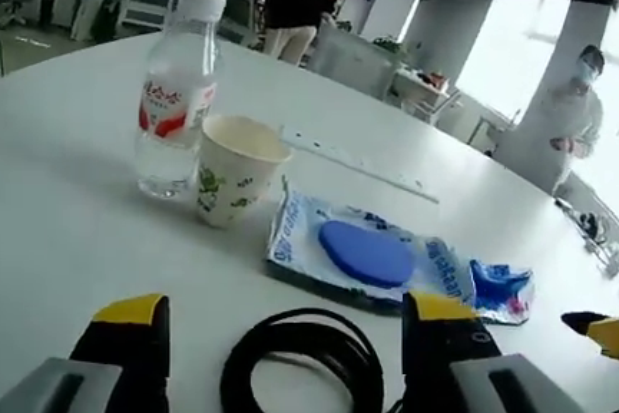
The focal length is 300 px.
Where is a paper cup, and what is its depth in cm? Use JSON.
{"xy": [229, 178], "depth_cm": 22.3}
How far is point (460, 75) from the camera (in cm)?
376.9
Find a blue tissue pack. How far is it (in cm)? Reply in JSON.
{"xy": [341, 253], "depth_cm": 26.5}
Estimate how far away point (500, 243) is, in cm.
42.7
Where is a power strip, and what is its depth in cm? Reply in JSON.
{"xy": [331, 149], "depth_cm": 48.5}
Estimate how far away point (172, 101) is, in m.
0.20
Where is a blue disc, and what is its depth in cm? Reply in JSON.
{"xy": [373, 257], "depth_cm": 27.4}
